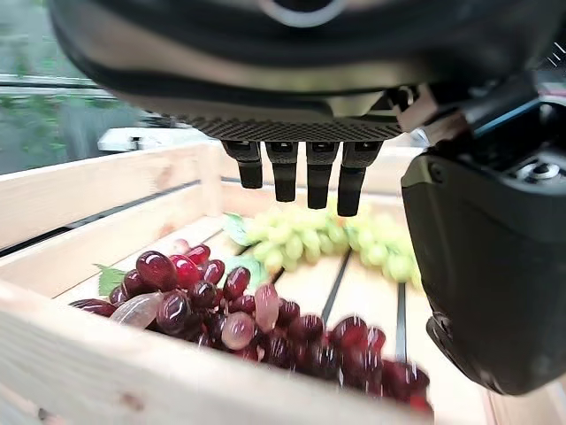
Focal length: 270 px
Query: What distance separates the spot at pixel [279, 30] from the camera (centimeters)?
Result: 4.2 centimeters
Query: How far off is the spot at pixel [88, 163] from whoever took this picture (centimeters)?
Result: 29.9 centimeters
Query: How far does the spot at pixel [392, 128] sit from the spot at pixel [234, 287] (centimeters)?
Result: 17.7 centimeters
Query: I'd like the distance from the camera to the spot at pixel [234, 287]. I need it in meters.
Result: 0.214 meters
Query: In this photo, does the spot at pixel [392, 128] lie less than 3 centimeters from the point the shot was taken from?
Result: no
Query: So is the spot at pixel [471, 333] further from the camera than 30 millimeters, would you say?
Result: yes
